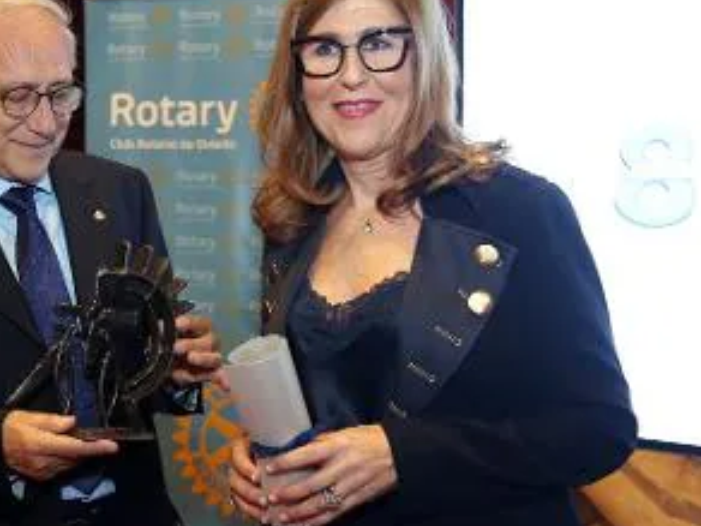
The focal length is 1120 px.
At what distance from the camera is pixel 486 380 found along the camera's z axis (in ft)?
4.70

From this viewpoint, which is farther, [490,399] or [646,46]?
[646,46]

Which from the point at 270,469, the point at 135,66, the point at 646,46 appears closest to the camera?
the point at 270,469

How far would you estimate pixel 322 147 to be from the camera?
1.64 m

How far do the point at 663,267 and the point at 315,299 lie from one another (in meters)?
0.90

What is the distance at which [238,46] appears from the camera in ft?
12.3

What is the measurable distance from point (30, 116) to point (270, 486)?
742mm

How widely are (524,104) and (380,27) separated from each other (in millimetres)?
940

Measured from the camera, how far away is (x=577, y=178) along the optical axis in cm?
229

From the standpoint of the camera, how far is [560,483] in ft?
4.70

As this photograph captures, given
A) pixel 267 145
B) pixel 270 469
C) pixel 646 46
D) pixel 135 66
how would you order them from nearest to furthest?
1. pixel 270 469
2. pixel 267 145
3. pixel 646 46
4. pixel 135 66

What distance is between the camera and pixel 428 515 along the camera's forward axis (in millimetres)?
1401

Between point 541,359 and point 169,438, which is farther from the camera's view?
point 169,438

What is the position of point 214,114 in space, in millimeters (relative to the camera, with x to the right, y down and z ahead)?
(-461, -506, 3773)

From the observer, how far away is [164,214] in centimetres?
383

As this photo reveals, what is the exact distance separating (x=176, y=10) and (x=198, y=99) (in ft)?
1.01

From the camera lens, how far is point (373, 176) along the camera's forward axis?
1.58 meters

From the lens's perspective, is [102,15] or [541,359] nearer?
[541,359]

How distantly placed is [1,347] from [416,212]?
666mm

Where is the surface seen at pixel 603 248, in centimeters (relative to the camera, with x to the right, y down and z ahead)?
(49, -3, 225)

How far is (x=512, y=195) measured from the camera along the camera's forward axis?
1.47m

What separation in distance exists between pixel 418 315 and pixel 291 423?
0.22m

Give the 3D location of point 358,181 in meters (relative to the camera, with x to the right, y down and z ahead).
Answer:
(0.01, -0.11, 1.58)
